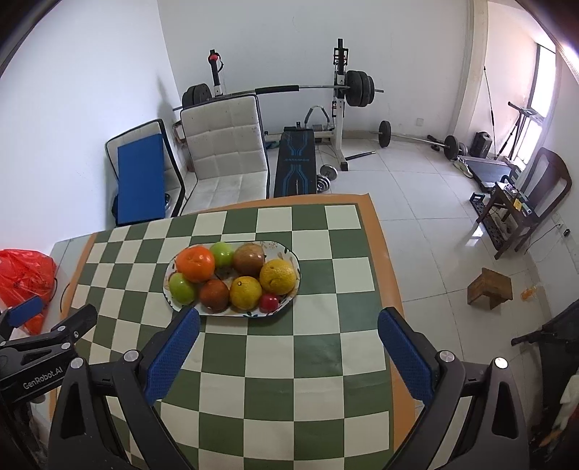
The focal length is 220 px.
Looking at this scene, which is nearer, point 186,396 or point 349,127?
point 186,396

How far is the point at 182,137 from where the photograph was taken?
1.702 meters

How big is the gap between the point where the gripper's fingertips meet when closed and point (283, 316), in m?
0.264

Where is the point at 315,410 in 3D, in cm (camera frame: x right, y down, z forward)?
(4.4, 25.9, 27.8)

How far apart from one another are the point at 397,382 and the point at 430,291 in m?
1.035

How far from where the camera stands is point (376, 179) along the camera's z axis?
67.06 inches

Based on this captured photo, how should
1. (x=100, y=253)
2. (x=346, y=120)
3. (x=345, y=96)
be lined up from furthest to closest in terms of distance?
(x=346, y=120), (x=345, y=96), (x=100, y=253)

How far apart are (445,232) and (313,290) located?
4.782 feet

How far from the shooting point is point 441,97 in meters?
1.600

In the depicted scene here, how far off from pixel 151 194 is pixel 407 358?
1151 mm

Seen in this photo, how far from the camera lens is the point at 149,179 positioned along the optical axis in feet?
2.987

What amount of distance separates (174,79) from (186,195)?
146.8cm

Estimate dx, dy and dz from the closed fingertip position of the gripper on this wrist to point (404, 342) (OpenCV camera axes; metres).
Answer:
(0.049, 0.005, -0.050)

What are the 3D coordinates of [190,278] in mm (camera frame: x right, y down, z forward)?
(-164, 57, 352)

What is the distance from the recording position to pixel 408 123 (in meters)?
1.940

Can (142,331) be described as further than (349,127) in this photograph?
No

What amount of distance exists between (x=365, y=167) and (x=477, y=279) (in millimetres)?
1304

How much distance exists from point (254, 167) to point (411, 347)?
113.6 cm

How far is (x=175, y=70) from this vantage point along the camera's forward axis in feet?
4.610

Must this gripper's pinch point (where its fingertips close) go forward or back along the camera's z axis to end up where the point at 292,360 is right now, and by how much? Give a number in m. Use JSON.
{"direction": "forward", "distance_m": 0.201}

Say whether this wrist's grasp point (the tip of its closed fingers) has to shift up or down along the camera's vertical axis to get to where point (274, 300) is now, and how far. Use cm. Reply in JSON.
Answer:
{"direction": "down", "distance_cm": 5.4}

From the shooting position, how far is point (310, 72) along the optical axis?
5.022 ft

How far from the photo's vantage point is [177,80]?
1.491 metres

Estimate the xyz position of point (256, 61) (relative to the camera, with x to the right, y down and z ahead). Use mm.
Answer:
(-269, -1594, 1427)

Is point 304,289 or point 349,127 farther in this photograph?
point 349,127

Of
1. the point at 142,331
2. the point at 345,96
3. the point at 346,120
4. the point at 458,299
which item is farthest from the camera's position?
the point at 346,120

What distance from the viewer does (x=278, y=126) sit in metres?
1.981
